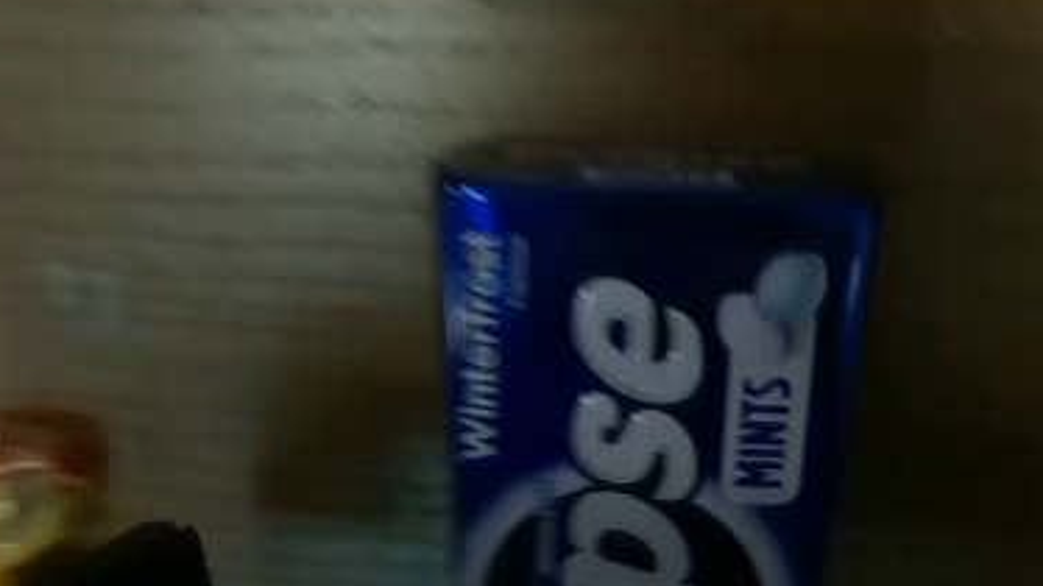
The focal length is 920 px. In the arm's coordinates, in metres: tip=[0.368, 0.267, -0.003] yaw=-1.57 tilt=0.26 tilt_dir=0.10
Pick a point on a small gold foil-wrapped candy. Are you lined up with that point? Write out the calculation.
Small gold foil-wrapped candy: at (9, 492)
Where the gripper would land: (642, 532)
Error right in the image: about -0.072 m
Error up in the image: about 0.001 m
Image right, in the arm's axes = (cos(yaw), sin(yaw)) = (cos(-1.57), sin(-1.57)) = (0.001, -1.000)
Image up, in the arm's axes = (-sin(yaw), cos(yaw)) = (1.000, 0.001)
Move = error right * image right + error up * image up = -0.072 * (0.001, -1.000) + 0.001 * (1.000, 0.001) = (0.001, 0.072) m
Target = tip + move = (0.368, 0.267) + (0.001, 0.072) = (0.369, 0.339) m
Length of the move = sqrt(0.001^2 + 0.072^2) = 0.072 m
Lined up (within 0.02 m)? 0.072 >= 0.02, so no
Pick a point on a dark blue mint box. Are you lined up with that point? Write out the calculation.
Dark blue mint box: at (653, 272)
Where the gripper would land: (642, 532)
Error right in the image: about 0.000 m
Error up in the image: about 0.034 m
Image right, in the arm's axes = (cos(yaw), sin(yaw)) = (cos(-1.57), sin(-1.57)) = (0.001, -1.000)
Image up, in the arm's axes = (-sin(yaw), cos(yaw)) = (1.000, 0.001)
Move = error right * image right + error up * image up = 0.000 * (0.001, -1.000) + 0.034 * (1.000, 0.001) = (0.034, 0.000) m
Target = tip + move = (0.368, 0.267) + (0.034, 0.000) = (0.402, 0.267) m
Length of the move = sqrt(0.034^2 + 0.000^2) = 0.034 m
Lined up (within 0.02 m)? 0.034 >= 0.02, so no
